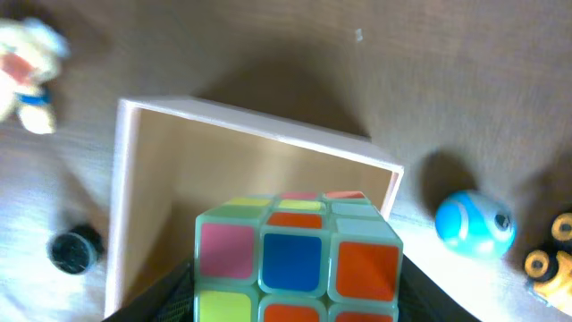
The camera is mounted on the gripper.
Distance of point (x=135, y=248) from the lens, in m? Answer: Roughly 0.244 metres from the viewpoint.
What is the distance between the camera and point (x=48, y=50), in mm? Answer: Somewhere near 271 millimetres.
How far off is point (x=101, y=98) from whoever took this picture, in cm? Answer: It's 29.8 centimetres away.
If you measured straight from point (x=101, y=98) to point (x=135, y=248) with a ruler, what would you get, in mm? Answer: approx 161 millimetres
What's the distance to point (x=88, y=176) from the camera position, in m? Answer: The depth is 0.320 metres.
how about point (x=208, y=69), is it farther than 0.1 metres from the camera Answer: yep
